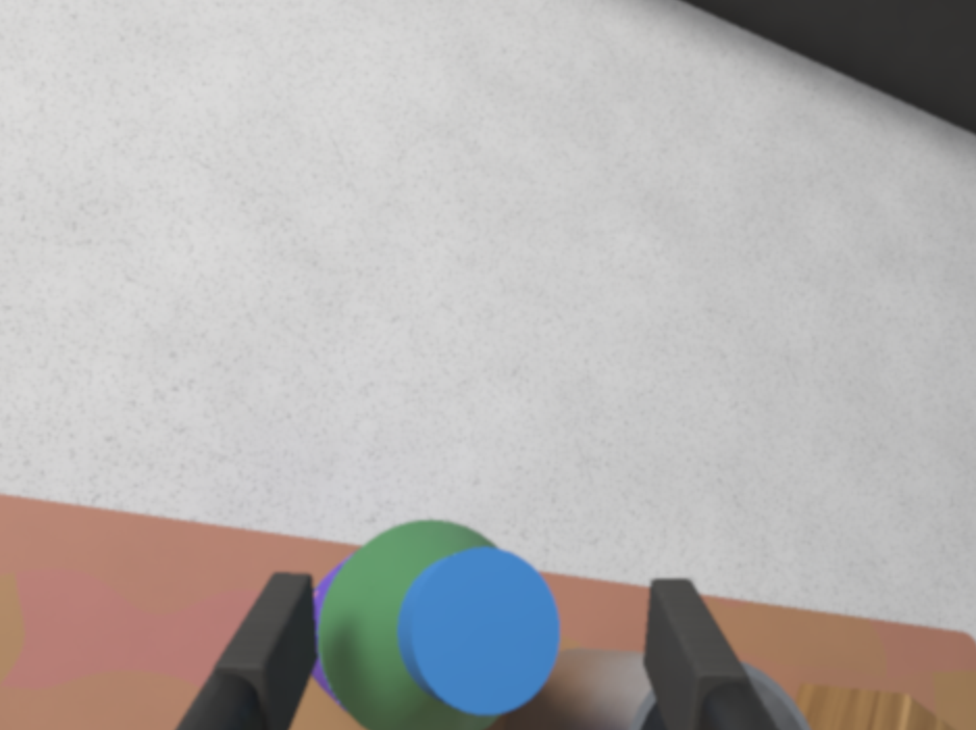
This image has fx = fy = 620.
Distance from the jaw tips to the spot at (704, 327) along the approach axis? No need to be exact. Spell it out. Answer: twenty-four centimetres
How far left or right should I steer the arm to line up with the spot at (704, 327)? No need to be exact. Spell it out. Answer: right thirteen centimetres
